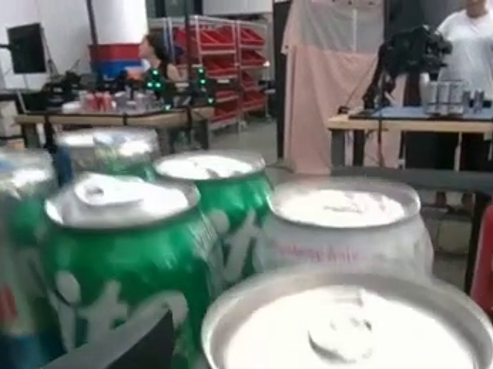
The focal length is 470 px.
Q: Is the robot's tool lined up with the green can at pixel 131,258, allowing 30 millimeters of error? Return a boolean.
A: false
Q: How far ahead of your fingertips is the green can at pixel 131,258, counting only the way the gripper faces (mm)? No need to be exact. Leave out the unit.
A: 47
